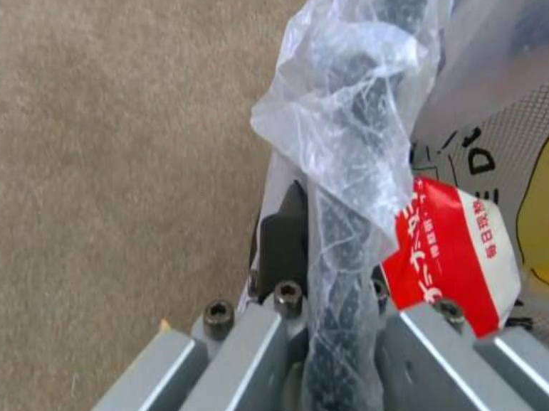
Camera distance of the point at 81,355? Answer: 0.314 metres.
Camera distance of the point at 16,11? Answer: 0.390 metres.
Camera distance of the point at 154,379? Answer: 0.074 metres.
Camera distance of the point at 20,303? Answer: 0.310 metres.
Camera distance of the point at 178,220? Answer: 0.377 metres.
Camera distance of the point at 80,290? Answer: 0.329 metres.
